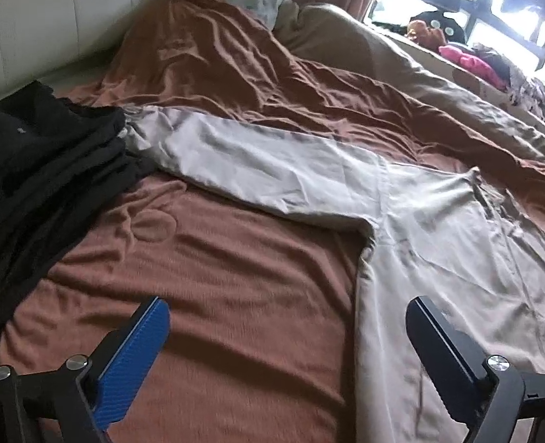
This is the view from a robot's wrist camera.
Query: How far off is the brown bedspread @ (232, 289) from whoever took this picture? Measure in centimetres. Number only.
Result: 29.3
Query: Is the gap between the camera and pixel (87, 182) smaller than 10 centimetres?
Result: no
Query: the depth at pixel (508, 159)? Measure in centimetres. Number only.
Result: 71.9
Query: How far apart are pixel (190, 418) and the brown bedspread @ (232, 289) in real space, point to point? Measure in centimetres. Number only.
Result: 13.3
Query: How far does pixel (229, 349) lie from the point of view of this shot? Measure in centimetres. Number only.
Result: 24.2
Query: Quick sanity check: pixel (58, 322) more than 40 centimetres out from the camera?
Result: no
